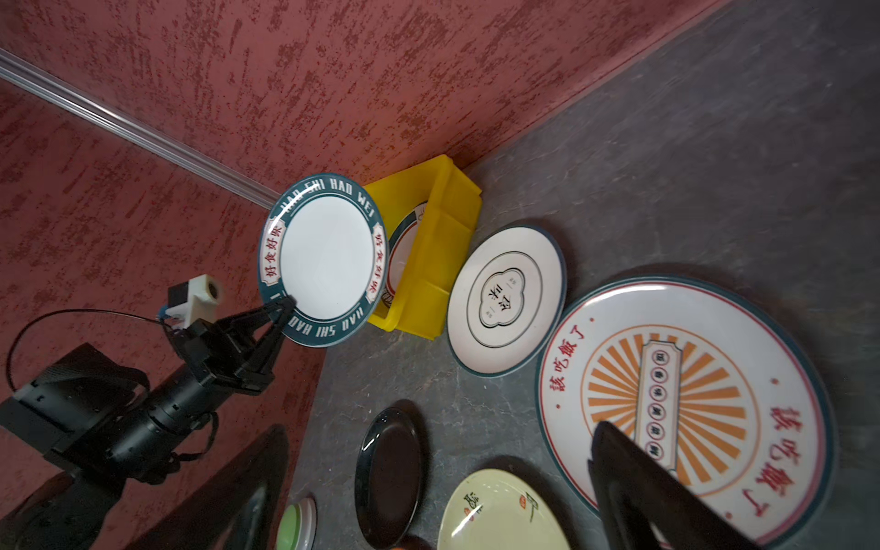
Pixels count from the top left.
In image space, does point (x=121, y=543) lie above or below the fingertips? below
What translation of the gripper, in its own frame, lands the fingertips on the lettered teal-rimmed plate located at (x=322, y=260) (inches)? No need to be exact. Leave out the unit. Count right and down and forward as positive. (-5, 3, 11)
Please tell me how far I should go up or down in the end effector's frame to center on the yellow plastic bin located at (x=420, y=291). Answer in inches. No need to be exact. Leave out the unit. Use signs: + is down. 5
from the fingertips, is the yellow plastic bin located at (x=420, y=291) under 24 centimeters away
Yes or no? no
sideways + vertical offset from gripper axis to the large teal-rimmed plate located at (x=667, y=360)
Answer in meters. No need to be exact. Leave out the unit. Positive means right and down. (0.18, 0.08)
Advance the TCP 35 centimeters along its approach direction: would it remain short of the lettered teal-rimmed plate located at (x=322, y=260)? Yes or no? no
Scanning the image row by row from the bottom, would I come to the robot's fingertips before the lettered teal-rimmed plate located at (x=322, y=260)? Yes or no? yes
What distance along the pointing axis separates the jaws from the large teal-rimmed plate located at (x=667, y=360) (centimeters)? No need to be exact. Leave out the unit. 12
